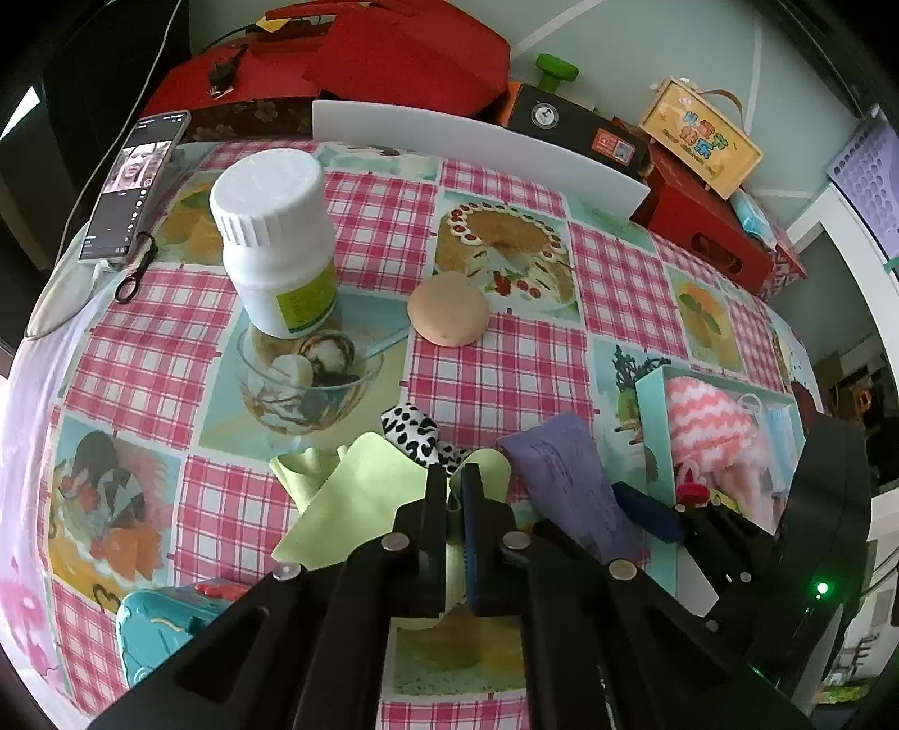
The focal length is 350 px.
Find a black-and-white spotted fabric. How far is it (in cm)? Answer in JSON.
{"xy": [413, 433], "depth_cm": 13.8}
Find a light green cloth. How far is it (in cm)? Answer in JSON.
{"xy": [360, 494], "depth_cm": 13.4}
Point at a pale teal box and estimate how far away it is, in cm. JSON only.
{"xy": [652, 405], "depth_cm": 20.2}
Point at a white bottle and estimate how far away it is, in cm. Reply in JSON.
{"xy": [276, 236], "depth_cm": 11.2}
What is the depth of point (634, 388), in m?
0.227
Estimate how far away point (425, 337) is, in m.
0.202
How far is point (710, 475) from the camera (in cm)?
19.4
